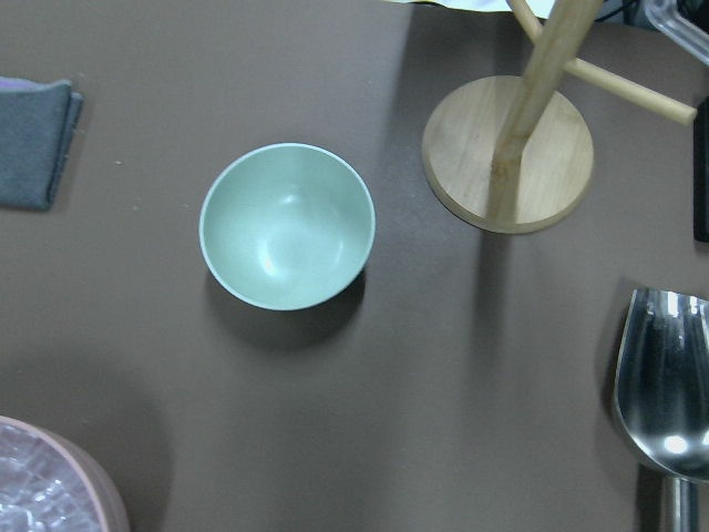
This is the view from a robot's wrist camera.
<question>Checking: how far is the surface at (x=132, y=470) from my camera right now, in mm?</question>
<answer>397 mm</answer>
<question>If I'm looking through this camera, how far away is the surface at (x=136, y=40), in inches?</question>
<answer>20.1 in</answer>
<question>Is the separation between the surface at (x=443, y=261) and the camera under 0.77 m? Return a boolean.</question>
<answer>true</answer>
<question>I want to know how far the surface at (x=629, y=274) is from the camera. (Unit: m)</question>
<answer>0.424 m</answer>
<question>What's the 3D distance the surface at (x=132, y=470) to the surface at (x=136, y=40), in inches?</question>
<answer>15.9 in</answer>
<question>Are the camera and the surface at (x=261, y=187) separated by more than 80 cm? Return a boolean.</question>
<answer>false</answer>
